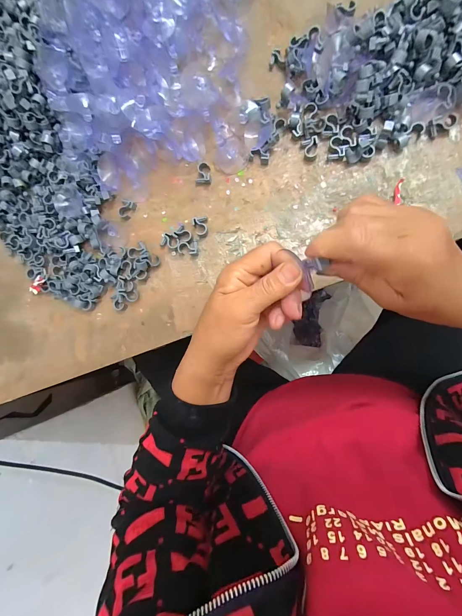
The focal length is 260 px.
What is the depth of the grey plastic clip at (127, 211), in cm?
35.3
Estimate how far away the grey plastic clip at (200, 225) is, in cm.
33.6
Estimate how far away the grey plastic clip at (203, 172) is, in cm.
34.0
